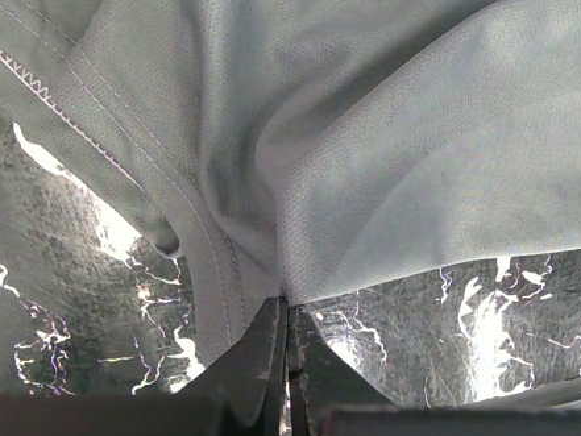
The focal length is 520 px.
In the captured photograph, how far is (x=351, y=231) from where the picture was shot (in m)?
0.166

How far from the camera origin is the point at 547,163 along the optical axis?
203mm

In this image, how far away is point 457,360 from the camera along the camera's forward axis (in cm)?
26.9

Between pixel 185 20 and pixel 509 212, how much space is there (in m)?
0.141

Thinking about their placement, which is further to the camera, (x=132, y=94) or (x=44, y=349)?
(x=44, y=349)

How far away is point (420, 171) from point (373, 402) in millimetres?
111

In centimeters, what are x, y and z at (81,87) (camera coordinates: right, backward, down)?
(-7.2, -17.9, -4.5)

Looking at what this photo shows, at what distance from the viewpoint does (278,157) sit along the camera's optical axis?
7.38 inches

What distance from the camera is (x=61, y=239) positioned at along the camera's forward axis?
0.205 metres

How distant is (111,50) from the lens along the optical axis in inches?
6.89

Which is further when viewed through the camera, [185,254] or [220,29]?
[185,254]

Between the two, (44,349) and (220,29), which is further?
(44,349)

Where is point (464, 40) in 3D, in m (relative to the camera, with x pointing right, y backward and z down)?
(0.055, -0.164, -0.056)

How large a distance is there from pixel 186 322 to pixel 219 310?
0.066 ft

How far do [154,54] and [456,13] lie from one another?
106mm

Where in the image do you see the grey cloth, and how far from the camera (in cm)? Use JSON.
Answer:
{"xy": [399, 98], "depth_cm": 16.1}

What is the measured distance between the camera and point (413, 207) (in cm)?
17.8

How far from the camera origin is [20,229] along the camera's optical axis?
0.201 meters
